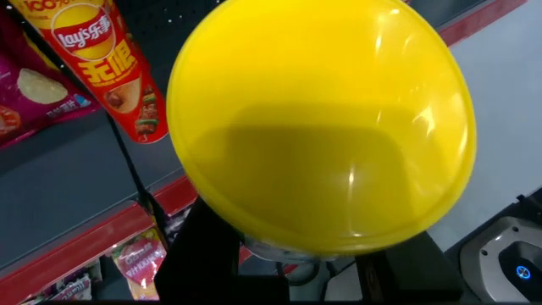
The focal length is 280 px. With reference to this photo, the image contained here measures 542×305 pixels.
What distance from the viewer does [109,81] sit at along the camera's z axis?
0.927 feet

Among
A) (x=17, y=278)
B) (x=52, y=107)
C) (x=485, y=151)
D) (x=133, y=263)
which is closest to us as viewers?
(x=17, y=278)

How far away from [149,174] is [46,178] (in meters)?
0.14

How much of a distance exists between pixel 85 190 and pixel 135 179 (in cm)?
6.1

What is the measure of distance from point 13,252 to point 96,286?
426 mm

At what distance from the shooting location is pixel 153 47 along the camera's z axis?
19.18 inches

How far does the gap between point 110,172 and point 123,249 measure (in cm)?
39.4

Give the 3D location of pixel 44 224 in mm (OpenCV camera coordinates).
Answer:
(-265, 77, 321)

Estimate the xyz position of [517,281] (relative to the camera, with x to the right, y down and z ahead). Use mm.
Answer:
(316, 159, 357)

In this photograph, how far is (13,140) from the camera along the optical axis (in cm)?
38.4

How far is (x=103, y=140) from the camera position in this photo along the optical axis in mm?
383

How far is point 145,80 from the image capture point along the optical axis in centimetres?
31.5

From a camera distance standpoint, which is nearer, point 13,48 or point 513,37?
point 13,48

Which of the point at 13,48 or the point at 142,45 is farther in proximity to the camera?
the point at 142,45

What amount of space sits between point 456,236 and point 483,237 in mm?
35

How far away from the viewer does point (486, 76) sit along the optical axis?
53.1cm

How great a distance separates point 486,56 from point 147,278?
85.4cm

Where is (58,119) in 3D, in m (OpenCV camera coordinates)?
(-0.305, -0.054, 0.395)

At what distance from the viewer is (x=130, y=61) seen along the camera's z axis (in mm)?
288

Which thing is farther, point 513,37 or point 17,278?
point 513,37

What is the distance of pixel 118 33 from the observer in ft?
0.87

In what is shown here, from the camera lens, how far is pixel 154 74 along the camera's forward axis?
1.477 feet

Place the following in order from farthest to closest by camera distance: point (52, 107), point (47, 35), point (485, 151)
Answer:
1. point (485, 151)
2. point (52, 107)
3. point (47, 35)
